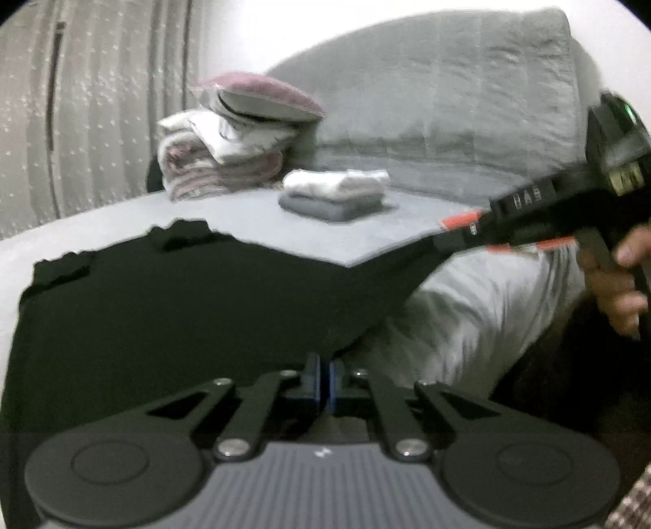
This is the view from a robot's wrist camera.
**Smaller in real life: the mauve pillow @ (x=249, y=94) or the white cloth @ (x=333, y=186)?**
the white cloth

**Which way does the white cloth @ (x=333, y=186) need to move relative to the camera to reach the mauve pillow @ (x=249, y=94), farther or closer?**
farther

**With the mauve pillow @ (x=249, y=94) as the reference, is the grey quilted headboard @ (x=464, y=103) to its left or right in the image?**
right

